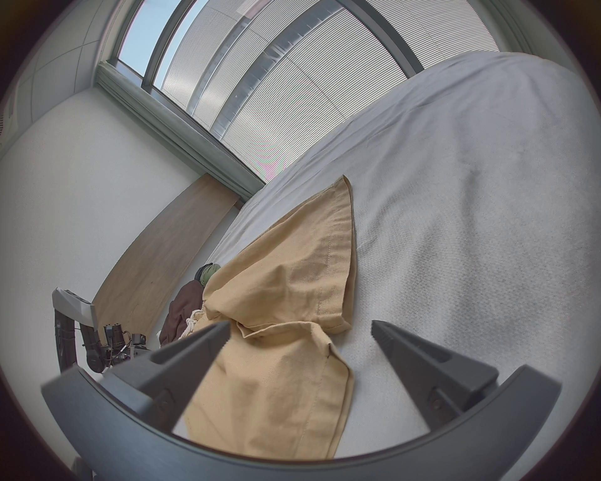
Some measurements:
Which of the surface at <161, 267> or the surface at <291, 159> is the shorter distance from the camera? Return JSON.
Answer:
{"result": "surface at <161, 267>"}
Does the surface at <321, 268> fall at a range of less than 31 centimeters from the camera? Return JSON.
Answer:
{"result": true}
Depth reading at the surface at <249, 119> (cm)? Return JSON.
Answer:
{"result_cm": 100.4}
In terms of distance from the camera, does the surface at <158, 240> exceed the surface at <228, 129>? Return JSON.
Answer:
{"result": false}
